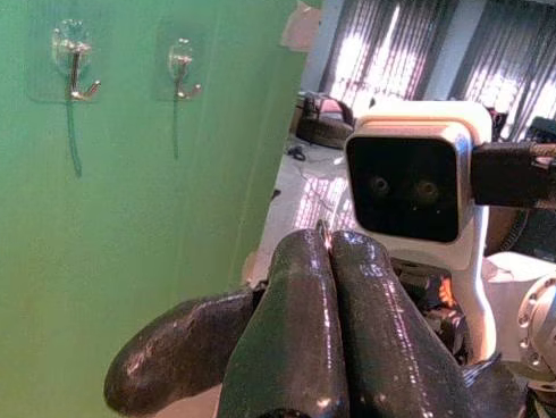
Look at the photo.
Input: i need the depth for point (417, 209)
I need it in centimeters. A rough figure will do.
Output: 16 centimeters
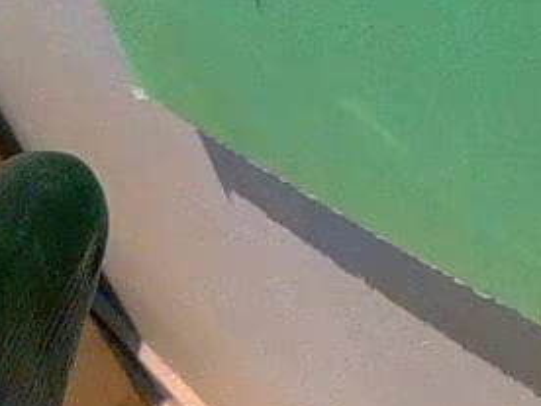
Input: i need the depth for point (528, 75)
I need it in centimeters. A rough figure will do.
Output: 15 centimeters
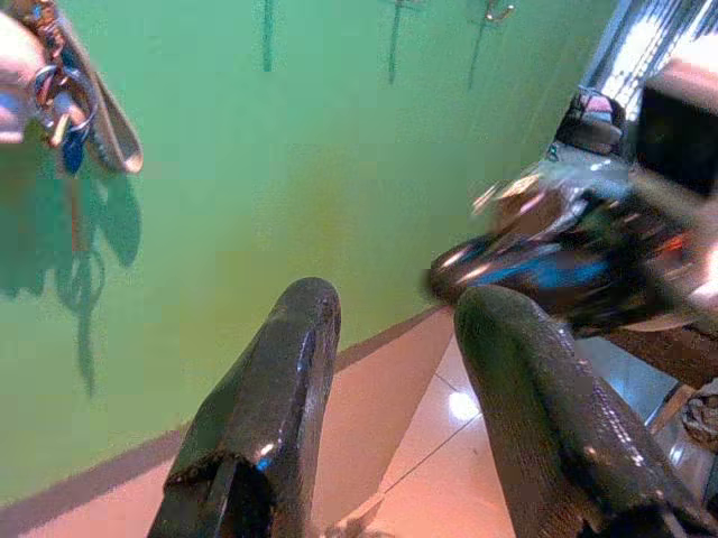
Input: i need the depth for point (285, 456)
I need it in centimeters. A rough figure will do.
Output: 6 centimeters
